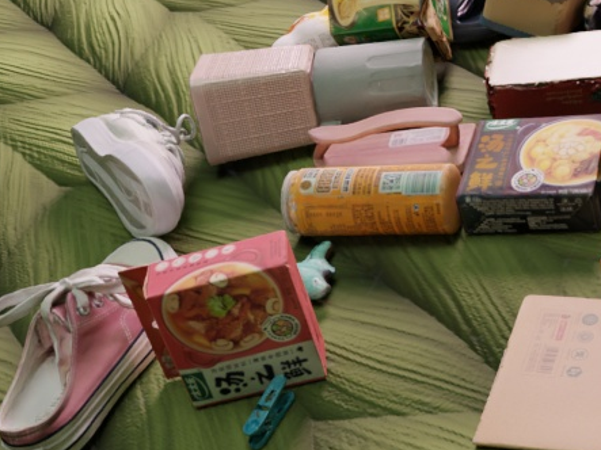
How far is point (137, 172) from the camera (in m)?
1.101
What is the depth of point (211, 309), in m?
0.878
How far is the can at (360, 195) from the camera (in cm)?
103.5
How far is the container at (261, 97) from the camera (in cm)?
118.5
